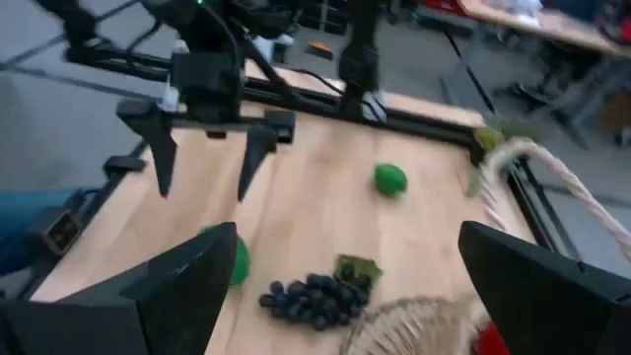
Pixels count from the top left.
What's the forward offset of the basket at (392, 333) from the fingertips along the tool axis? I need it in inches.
Approximately 8.3in

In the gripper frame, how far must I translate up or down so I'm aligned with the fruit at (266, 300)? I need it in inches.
Down 8.4in

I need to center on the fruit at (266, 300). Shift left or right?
Left

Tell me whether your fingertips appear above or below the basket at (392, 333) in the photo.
Above

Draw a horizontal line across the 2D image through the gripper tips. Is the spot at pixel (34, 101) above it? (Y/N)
Y

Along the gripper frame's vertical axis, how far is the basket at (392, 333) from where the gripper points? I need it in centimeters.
Down 26.7cm

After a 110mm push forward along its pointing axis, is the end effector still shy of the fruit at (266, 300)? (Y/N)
Y

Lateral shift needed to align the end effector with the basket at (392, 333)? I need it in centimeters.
Right 8.5cm

